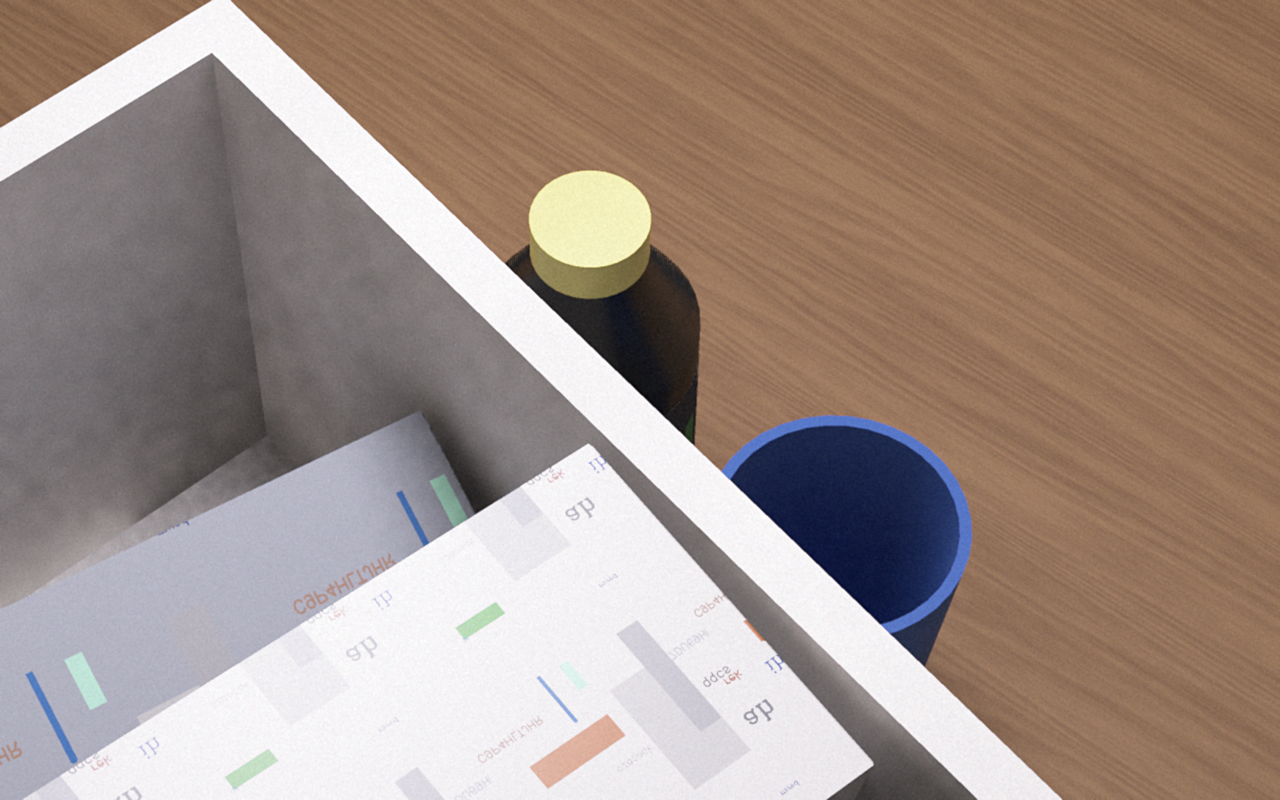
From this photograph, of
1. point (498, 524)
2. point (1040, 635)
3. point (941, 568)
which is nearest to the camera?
point (498, 524)

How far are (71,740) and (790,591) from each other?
0.167 m

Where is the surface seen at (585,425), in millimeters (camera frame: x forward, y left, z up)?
(730, 12, -6)

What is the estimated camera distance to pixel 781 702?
0.692 metres

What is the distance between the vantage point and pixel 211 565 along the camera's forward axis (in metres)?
0.758

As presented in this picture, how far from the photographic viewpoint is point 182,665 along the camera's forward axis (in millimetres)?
748

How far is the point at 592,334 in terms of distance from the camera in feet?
2.653

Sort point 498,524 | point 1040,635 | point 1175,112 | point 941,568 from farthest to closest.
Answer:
point 1175,112
point 1040,635
point 941,568
point 498,524

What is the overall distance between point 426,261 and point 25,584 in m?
0.199

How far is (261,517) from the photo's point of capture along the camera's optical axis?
768mm

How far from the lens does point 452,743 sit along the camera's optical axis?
0.673m

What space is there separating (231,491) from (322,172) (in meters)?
0.166

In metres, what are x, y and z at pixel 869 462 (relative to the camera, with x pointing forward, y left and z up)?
(0.829, -0.059, -0.016)

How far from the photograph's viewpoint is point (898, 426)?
0.933 metres

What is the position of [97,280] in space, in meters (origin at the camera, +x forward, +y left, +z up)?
(0.816, 0.137, 0.030)

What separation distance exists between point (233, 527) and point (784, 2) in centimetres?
33.5

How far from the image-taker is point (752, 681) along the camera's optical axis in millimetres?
694

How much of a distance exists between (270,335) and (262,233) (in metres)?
0.048

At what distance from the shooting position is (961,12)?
102.2cm

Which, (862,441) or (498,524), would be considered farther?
(862,441)

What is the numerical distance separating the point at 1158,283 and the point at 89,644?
370mm

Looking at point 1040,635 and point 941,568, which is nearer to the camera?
point 941,568
